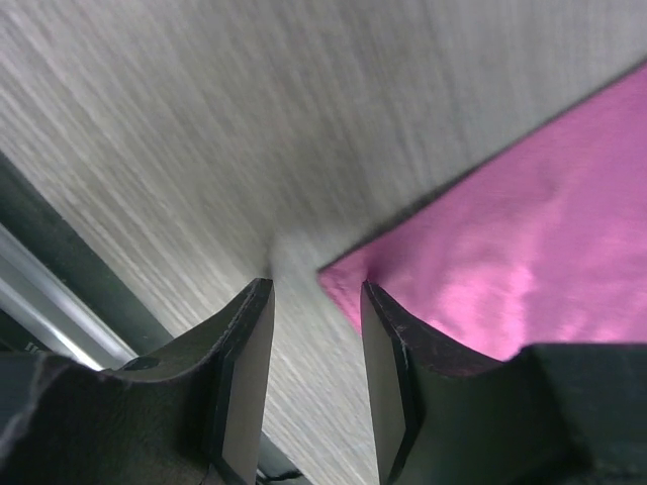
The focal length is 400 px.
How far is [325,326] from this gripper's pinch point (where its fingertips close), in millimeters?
28

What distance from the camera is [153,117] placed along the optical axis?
11.9 centimetres

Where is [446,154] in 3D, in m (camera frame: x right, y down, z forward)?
(0.040, -0.030, 0.130)

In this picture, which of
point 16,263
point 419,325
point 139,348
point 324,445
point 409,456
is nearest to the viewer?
point 409,456

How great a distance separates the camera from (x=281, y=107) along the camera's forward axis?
0.392ft

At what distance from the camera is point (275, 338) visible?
6.83 inches

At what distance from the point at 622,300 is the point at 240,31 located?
7.28 inches

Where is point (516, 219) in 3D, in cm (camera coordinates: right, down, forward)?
(7.0, -0.9, 14.5)

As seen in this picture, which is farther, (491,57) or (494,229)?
(494,229)

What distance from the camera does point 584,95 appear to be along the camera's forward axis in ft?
0.399

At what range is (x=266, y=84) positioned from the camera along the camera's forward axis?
116 millimetres

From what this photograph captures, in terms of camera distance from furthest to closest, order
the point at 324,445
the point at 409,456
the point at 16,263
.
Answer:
the point at 324,445, the point at 16,263, the point at 409,456

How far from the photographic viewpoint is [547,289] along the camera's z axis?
0.165m

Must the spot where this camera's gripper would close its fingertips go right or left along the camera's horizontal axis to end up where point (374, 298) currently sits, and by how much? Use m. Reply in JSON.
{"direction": "right", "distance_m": 0.019}

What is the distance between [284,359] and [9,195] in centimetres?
12.5

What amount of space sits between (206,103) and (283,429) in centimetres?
17.0

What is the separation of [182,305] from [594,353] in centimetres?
15.1

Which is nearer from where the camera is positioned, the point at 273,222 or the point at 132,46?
the point at 132,46

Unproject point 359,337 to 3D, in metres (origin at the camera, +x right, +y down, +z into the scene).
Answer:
(0.015, 0.041, 0.176)

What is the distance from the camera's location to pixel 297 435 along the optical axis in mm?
215

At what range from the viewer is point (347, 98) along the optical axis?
119mm

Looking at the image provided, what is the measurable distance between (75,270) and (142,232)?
0.170 ft

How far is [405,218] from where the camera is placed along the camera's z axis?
0.143 metres

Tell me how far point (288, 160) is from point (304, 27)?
3.9 centimetres

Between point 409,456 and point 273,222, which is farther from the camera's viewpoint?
point 273,222

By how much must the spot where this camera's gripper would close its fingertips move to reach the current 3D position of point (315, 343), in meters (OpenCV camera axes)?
(0.000, 0.025, 0.027)

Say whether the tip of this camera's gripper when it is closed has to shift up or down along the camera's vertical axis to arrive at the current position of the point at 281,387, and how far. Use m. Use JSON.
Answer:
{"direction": "down", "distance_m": 0.051}
